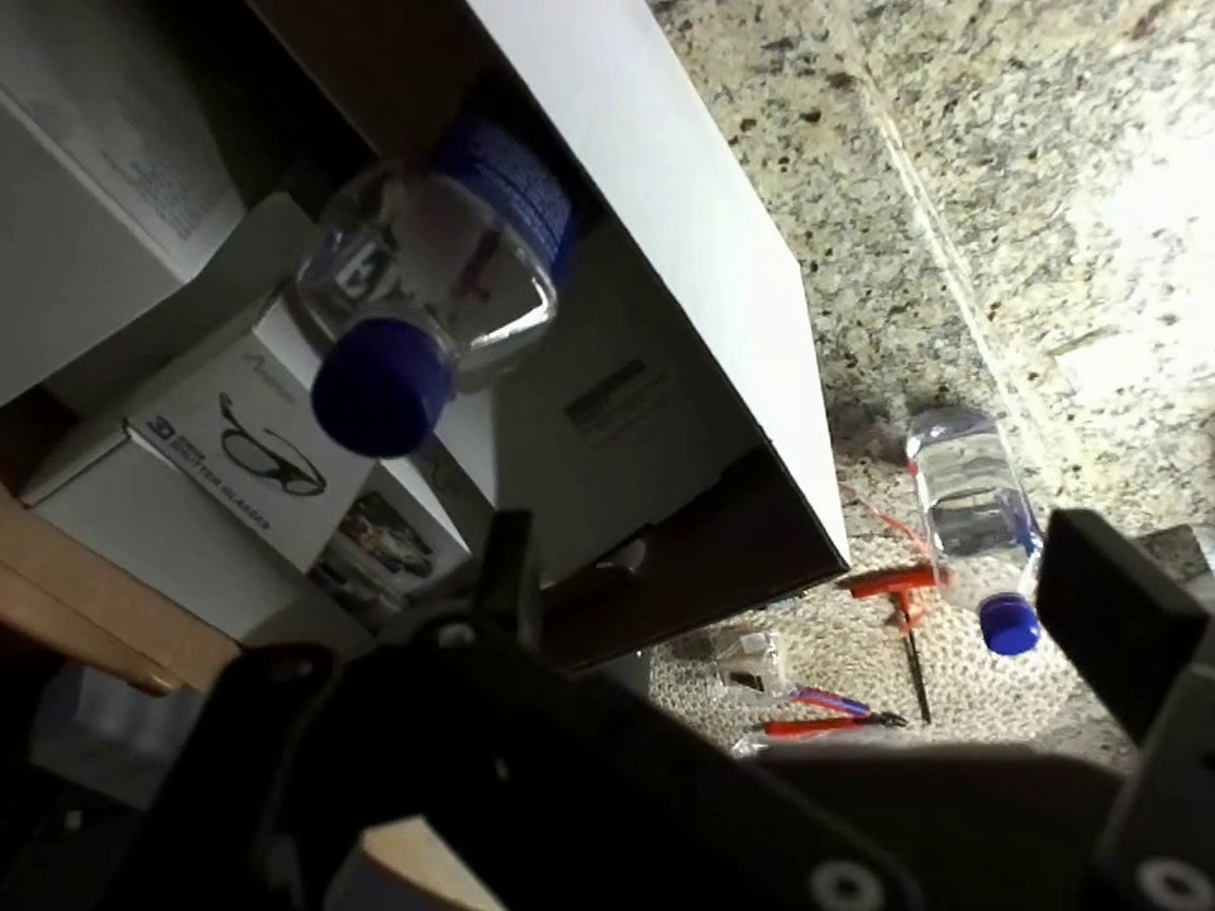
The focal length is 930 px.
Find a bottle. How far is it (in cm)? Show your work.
Pixel: (985, 535)
Edge pixels: (929, 544), (1032, 517)
Size in the image = √((1032 - 929)² + (544 - 517)²) = 106 px
Physical size ≈ 6.3 cm
Distance from the camera = focal length × physical size / size in the image = 930 × 6.3 / 106 = 55.3 cm
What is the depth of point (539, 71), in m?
0.269
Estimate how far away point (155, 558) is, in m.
0.436
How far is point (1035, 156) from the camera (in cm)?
63.8
